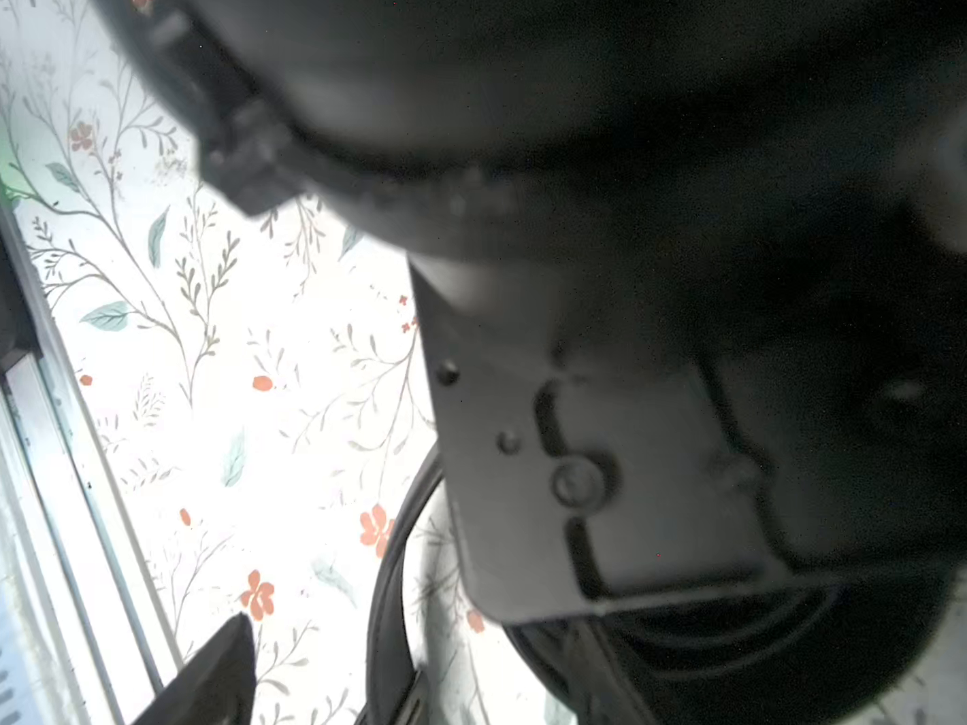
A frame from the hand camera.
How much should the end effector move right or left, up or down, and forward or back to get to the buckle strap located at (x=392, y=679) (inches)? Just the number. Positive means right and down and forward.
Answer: (-0.4, 3.0, 1.5)
